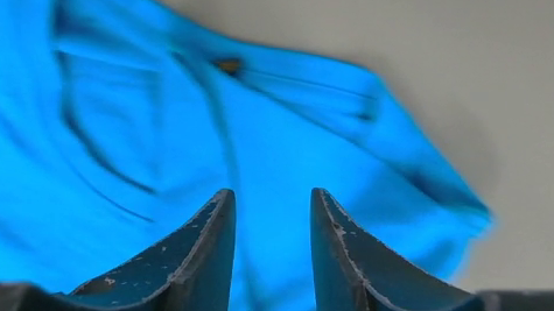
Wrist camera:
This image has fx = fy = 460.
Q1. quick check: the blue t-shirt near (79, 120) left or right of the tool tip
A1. left

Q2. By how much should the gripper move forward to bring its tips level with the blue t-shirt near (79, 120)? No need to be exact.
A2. 0.07 m

